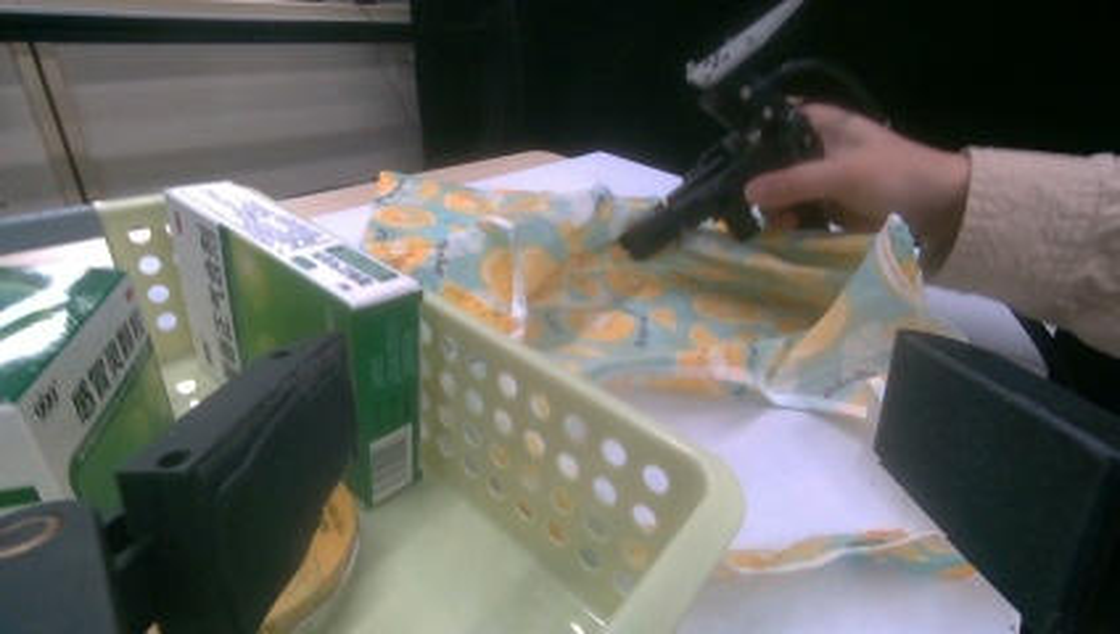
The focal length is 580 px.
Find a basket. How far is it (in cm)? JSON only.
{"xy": [561, 527], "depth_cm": 20.0}
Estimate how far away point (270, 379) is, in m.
0.077
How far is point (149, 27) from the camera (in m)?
1.032
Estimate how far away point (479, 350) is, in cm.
20.1
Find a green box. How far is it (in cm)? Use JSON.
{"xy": [281, 286], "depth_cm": 20.9}
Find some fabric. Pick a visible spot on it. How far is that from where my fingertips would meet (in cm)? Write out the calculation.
Where the fingertips would meet: pixel (609, 355), depth ≈ 11.4 cm
Fabric: pixel (1036, 249), depth ≈ 31.0 cm
Ahead = object depth - fingertip depth = 31.0 - 11.4 = 19.6 cm
Right of the fingertips ≈ 25.0 cm
Down from the fingertips ≈ -4.4 cm
Total distance = sqrt(ahead^2 + right^2 + down^2) = sqrt(19.6^2 + 25.0^2 + (-4.4)^2) = 32.1 cm
